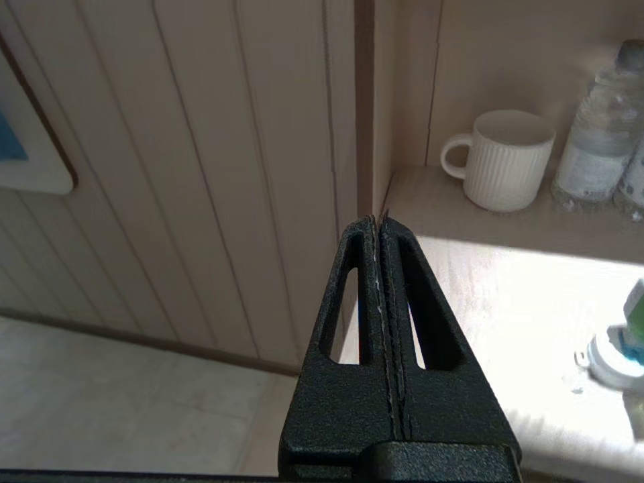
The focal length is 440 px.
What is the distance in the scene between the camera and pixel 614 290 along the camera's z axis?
432 mm

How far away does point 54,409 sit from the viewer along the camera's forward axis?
1.265 m

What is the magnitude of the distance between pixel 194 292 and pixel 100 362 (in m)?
0.521

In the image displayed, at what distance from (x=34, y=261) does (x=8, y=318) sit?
0.493 metres

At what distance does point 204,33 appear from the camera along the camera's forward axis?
634 millimetres

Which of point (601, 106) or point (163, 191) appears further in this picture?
point (163, 191)

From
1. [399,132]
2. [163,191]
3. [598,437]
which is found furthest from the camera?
[163,191]

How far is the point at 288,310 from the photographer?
1029 millimetres

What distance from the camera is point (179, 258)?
102.2 centimetres

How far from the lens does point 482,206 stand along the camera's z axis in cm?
53.8

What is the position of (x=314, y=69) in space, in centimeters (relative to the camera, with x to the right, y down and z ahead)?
(-1.0, -24.2, 61.8)

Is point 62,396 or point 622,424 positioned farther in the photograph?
point 62,396

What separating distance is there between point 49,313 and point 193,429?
66.3 cm

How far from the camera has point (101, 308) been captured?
1.305 m

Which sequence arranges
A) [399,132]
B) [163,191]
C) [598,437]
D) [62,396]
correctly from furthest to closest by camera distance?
[62,396], [163,191], [399,132], [598,437]

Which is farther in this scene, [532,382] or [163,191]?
[163,191]

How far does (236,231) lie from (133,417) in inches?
27.45

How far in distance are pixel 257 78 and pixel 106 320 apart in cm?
101.5

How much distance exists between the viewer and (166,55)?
678mm

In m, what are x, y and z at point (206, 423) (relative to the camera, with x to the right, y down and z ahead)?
(-0.311, 0.492, 1.179)

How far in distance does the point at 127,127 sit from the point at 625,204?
0.786m

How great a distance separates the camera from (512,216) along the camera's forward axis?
53.0cm

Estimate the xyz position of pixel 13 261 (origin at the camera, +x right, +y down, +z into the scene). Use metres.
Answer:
(-0.885, 0.057, 1.276)
